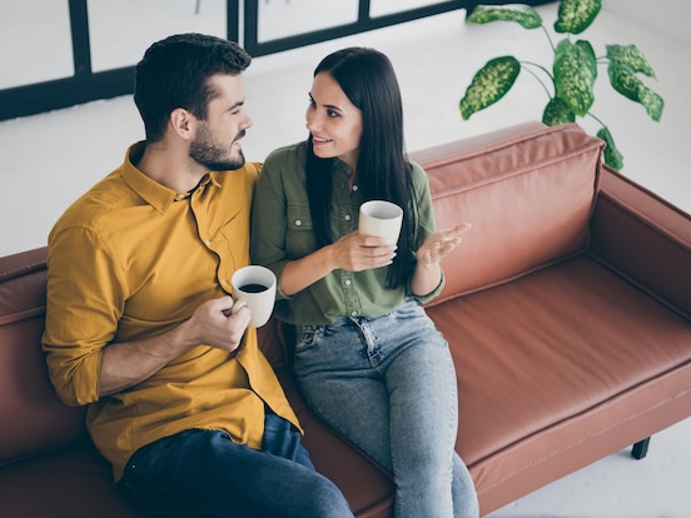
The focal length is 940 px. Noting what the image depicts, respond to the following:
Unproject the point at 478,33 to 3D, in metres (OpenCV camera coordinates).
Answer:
(0.74, -1.25, 5.23)

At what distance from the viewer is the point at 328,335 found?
215 cm

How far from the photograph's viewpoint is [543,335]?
239 centimetres

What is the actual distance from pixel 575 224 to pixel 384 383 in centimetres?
84

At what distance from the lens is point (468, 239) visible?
2.44m

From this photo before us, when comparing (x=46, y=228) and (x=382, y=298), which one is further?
(x=46, y=228)

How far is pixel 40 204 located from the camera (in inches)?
141

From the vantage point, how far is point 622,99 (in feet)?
15.1

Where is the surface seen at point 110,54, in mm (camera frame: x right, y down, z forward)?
(-1087, -948, 4376)

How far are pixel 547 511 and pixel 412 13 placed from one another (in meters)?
3.43

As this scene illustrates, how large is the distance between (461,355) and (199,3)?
296cm

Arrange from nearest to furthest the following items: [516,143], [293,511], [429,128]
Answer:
[293,511] → [516,143] → [429,128]

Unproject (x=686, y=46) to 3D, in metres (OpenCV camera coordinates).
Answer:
(1.89, -1.18, 5.23)

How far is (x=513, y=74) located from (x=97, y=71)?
2107mm

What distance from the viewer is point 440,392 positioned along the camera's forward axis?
204cm

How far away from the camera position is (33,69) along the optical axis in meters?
4.21

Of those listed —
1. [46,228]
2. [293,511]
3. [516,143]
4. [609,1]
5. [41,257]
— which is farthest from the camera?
[609,1]

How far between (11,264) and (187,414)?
53cm

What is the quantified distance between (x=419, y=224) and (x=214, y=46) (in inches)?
24.4

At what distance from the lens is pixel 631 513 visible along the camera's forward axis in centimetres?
246

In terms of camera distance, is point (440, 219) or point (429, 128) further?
point (429, 128)

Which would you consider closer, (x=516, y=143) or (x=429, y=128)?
(x=516, y=143)

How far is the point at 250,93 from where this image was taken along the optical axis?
4.44 m
